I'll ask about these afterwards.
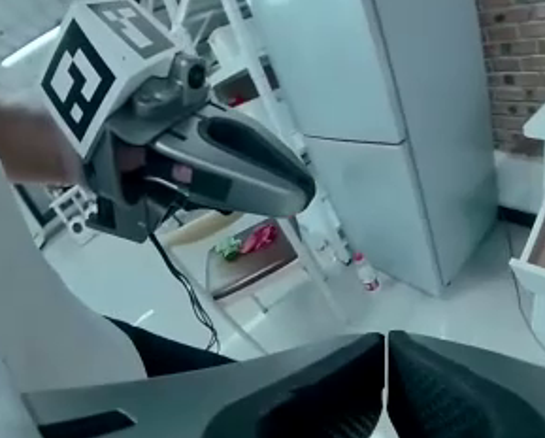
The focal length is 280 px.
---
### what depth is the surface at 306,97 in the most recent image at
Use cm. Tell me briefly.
Close to 98.0 centimetres.

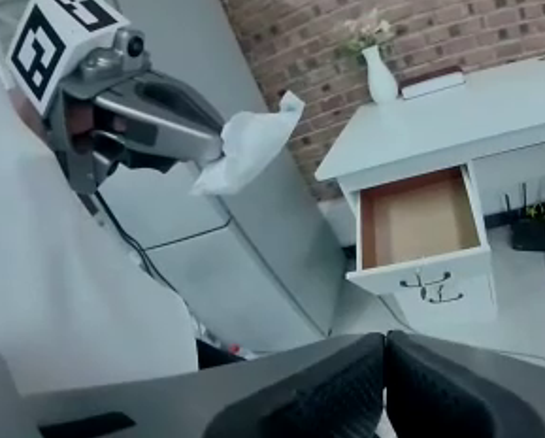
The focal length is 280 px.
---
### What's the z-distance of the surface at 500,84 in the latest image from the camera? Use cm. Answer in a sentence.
The depth is 64.9 centimetres.

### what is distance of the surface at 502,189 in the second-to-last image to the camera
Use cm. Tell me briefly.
About 107.1 centimetres.

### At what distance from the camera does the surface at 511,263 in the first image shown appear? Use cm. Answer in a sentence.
It's roughly 41.4 centimetres from the lens.

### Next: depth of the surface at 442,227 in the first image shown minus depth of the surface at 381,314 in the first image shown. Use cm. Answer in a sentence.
Depth difference is -26.6 centimetres.

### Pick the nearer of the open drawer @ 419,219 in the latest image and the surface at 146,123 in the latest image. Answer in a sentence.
That's the surface at 146,123 in the latest image.

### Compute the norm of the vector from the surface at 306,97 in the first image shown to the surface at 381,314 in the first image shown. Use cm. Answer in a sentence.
It's about 96.5 centimetres.

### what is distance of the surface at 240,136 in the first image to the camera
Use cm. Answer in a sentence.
The surface at 240,136 in the first image sits about 23.0 centimetres away.

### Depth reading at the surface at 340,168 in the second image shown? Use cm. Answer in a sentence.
That's 70.6 centimetres.

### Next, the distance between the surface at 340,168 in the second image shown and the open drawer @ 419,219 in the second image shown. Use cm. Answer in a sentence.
It's about 28.9 centimetres.

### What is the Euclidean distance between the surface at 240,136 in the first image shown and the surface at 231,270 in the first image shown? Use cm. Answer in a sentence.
The distance is about 99.9 centimetres.

